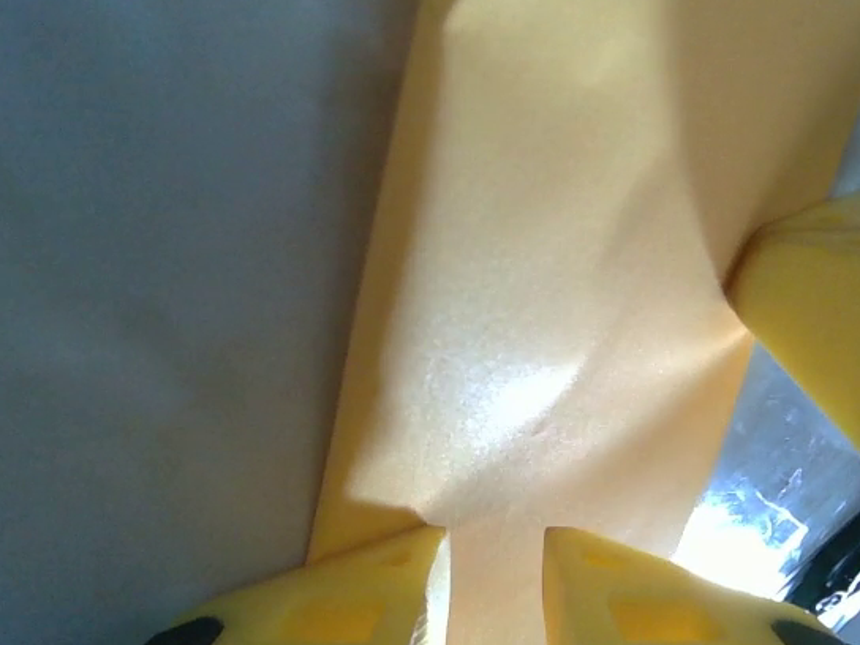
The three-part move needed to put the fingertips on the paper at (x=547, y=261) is 0.6 centimetres to the right, 4.6 centimetres up and 0.2 centimetres forward.
